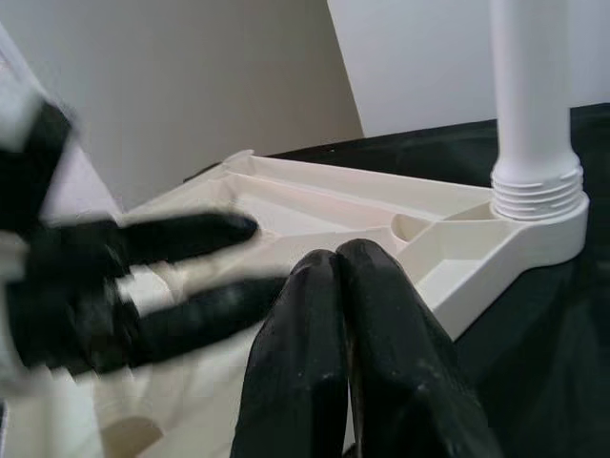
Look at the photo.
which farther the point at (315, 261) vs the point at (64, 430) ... point at (64, 430)
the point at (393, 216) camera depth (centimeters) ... 28.9
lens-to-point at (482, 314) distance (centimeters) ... 22.1
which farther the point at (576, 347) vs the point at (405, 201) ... point at (405, 201)
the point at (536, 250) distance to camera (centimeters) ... 22.6
